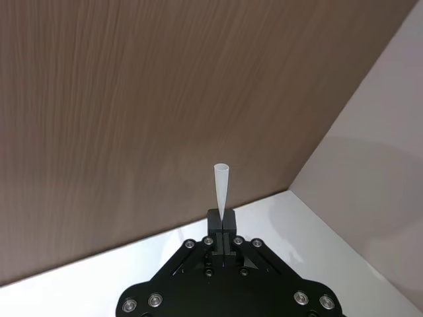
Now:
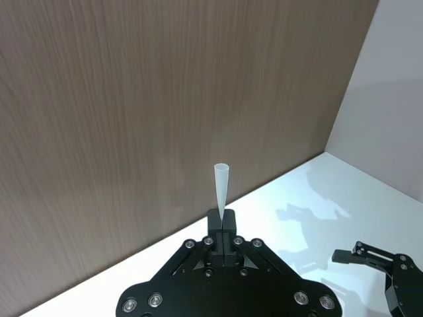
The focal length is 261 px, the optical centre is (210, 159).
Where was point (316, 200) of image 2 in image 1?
[274, 237]
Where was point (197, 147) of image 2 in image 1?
[178, 156]
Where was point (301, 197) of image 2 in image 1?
[261, 231]
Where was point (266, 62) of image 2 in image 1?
[274, 88]
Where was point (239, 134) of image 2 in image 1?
[223, 153]
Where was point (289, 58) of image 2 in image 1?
[294, 91]
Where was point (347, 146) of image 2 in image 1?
[312, 190]
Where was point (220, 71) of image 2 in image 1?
[230, 82]
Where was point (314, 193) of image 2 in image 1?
[274, 229]
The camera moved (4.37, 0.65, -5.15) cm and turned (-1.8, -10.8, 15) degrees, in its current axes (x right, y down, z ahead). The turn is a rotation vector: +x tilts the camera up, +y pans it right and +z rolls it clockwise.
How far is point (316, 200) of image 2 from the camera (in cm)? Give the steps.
In image 1: (274, 237)
Lens distortion: small
Corrected for the turn = (274, 237) rotated by (1.8, 10.8, -15) degrees = (347, 207)
Parallax in x = 347 − 316 = 31 px
Pixels from centre = 347 − 210 = 137 px
Depth = (focal length × move right − pixels from centre × move ahead) ÷ parallax = (261 × 4.37 − 137 × (-5.15)) ÷ 31 = (1140.57 − (-705.55)) ÷ 31 = 1846.12 ÷ 31 = 59.6 cm
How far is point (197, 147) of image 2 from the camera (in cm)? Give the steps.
In image 1: (178, 156)
Lens distortion: small
Corrected for the turn = (178, 156) rotated by (1.8, 10.8, -15) degrees = (226, 150)
Parallax in x = 226 − 197 = 29 px
Pixels from centre = 226 − 210 = 16 px
Depth = (focal length × move right − pixels from centre × move ahead) ÷ parallax = (261 × 4.37 − 16 × (-5.15)) ÷ 29 = (1140.57 − (-82.4)) ÷ 29 = 1222.97 ÷ 29 = 42.2 cm
